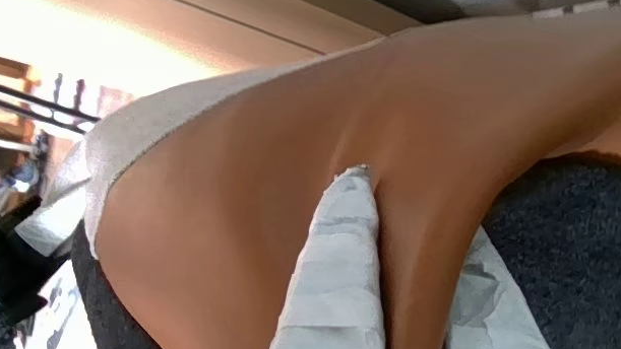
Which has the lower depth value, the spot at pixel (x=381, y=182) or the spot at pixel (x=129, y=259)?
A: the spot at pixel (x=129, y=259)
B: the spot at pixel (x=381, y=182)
B

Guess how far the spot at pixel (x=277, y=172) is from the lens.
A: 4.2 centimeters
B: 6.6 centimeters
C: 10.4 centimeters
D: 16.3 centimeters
D

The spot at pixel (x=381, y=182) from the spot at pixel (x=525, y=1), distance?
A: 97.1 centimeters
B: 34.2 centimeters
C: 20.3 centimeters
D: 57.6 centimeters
A

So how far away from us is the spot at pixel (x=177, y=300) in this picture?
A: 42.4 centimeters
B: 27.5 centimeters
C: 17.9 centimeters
C

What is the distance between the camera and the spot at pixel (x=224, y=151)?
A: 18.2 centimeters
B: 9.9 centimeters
A

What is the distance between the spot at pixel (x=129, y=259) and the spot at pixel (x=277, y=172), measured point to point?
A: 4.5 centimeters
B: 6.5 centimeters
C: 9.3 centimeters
B

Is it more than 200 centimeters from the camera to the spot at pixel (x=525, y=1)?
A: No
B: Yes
A

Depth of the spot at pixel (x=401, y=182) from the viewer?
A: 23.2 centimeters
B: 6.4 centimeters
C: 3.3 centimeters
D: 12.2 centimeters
D

